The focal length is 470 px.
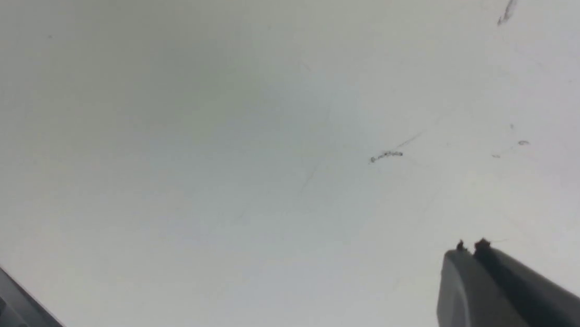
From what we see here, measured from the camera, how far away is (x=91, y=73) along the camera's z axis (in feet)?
1.05

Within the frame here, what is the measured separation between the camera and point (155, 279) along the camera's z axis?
27.4 cm

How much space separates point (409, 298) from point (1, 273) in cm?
26.1

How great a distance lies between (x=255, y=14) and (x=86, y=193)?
0.15m

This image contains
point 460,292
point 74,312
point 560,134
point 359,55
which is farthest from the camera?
point 74,312

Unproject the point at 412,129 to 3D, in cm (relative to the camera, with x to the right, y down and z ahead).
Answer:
(6.3, -1.8, 24.6)

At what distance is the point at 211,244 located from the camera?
0.27 meters

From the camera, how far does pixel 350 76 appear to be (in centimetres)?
26.2

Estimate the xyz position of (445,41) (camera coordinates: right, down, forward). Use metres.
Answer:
(0.081, -0.064, 0.250)

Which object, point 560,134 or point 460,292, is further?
point 560,134

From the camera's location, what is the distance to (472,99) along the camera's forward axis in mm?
240

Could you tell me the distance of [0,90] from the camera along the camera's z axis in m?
0.34

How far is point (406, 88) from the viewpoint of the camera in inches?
9.91

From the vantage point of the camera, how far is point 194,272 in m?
0.27

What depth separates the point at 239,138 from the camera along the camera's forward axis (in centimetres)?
27.6

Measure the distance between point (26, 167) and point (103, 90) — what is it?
7.5cm

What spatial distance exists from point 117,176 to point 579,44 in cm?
26.4

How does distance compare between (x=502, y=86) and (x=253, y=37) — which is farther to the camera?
(x=253, y=37)

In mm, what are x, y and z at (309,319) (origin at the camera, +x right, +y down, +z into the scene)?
(10, 80, 242)

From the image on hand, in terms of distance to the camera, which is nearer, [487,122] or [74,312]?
[487,122]

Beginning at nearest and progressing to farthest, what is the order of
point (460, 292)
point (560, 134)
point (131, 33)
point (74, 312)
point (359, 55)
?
point (460, 292), point (560, 134), point (359, 55), point (74, 312), point (131, 33)

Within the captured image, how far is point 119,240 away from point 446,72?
21.0cm

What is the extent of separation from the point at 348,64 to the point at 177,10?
0.403ft
